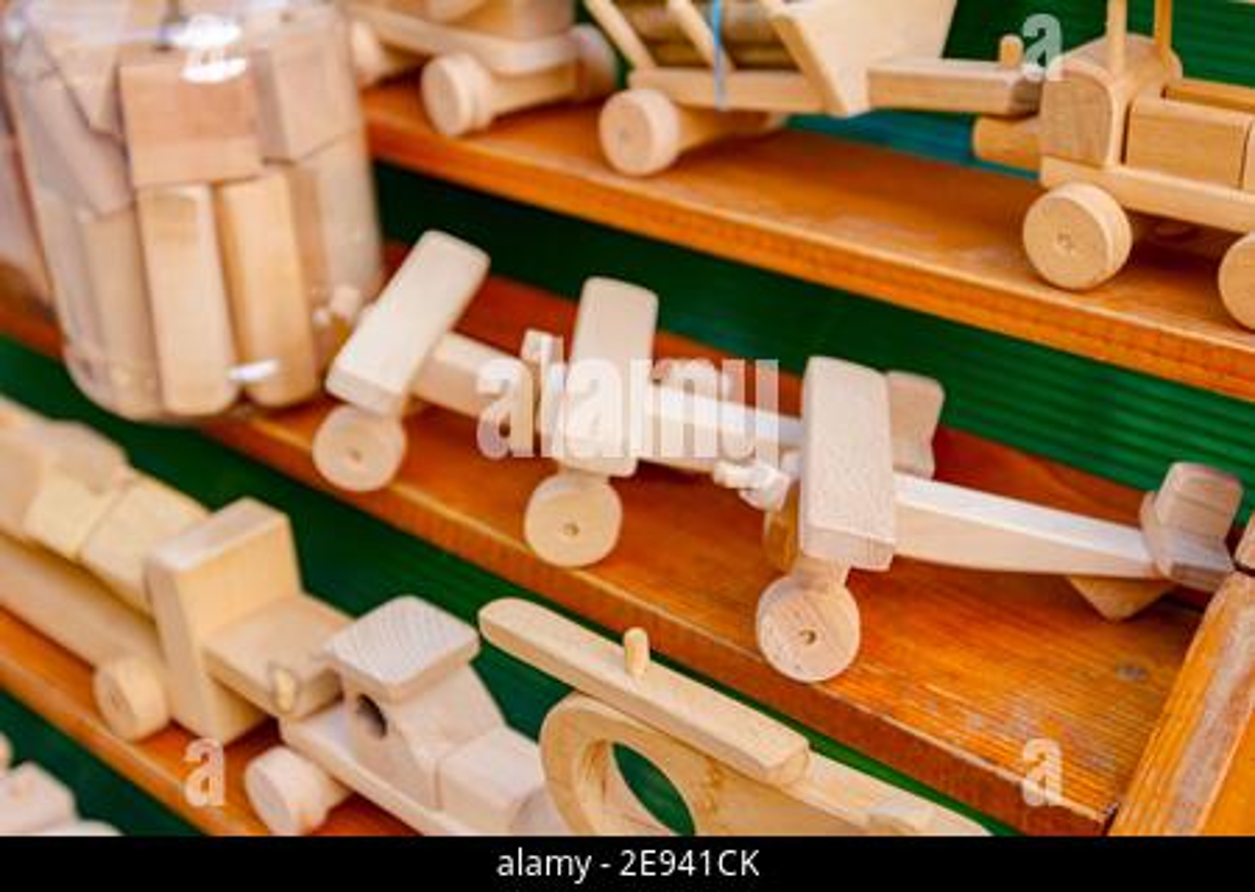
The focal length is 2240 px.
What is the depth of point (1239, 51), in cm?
71.8
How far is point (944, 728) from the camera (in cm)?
64.3
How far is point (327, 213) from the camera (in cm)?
80.3
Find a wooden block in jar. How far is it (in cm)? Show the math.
Location: (269, 288)
Edges: (249, 179), (288, 402)
Size in pixels = sqrt((288 - 249)^2 + (402 - 179)^2) = 226 px
Real size: about 8.0 cm
Distance = focal length * real size / size in pixels = 2240 * 8.0 / 226 = 79.3 cm
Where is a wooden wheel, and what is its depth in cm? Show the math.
Location: (1077, 238)
Edges: (1024, 224), (1130, 249)
Size in pixels = sqrt((1130 - 1024)^2 + (249 - 224)^2) = 109 px
Real size: about 3.2 cm
Distance = focal length * real size / size in pixels = 2240 * 3.2 / 109 = 65.8 cm
